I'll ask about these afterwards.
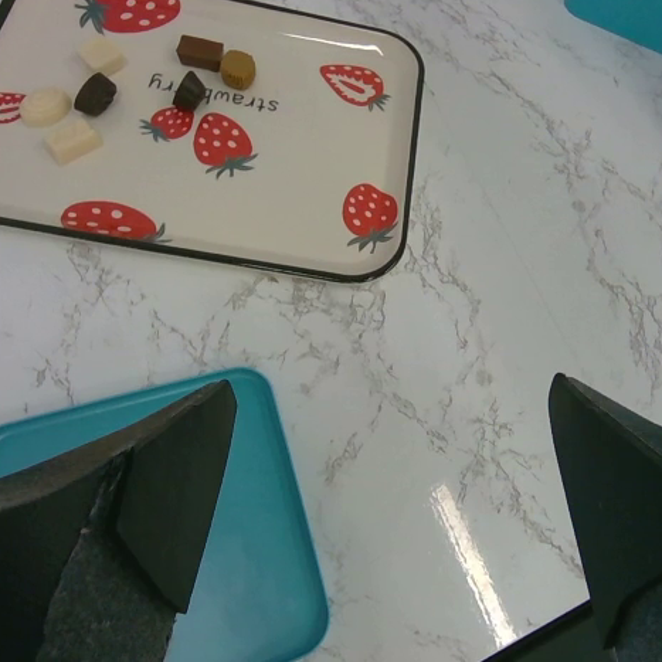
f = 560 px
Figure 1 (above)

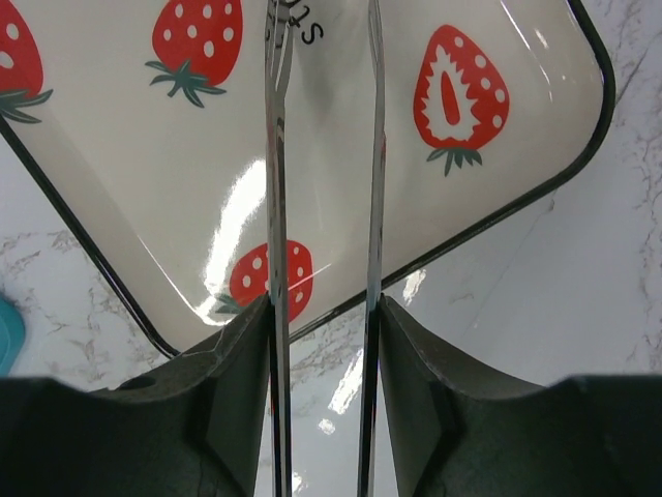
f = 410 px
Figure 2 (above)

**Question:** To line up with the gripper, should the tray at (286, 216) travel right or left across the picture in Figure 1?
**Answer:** right

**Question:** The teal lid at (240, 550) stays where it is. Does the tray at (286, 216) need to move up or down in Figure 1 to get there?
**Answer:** down

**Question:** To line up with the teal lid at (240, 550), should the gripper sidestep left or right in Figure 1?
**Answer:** left

